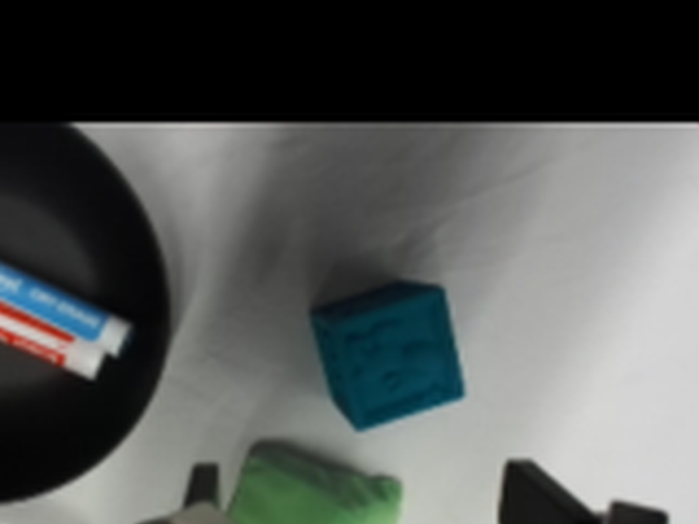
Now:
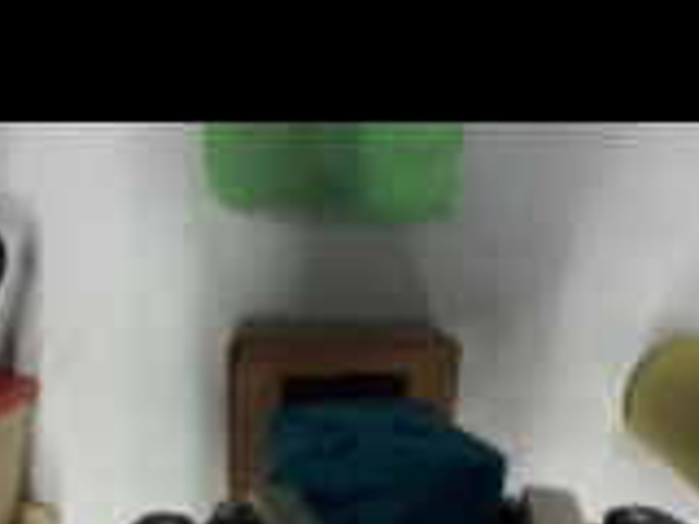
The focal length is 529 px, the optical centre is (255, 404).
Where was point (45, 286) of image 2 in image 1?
out of view
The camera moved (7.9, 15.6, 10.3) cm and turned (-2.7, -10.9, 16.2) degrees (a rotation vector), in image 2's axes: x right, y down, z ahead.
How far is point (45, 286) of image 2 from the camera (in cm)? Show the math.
In image 1: out of view, so can't triangulate
Depth ≈ 23.2 cm
